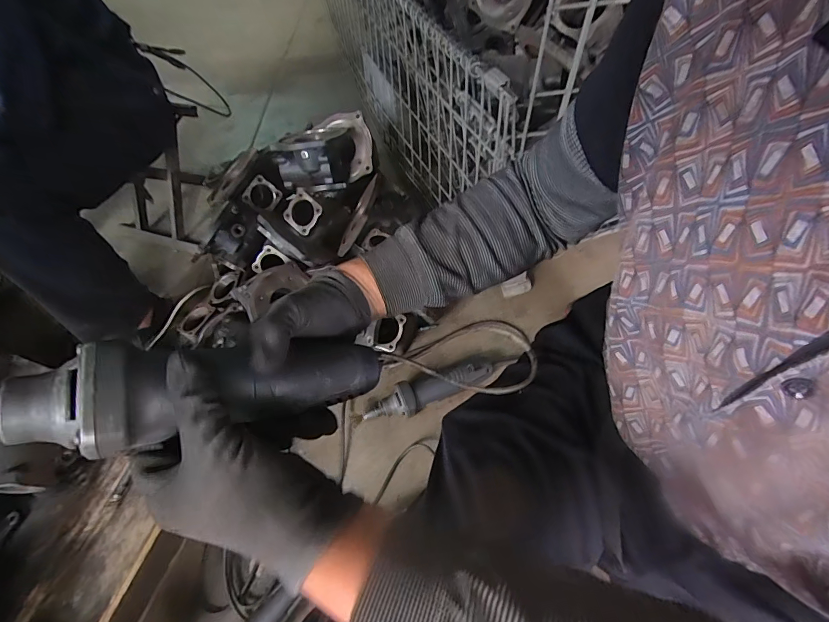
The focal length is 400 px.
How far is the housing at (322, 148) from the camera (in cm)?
86.0
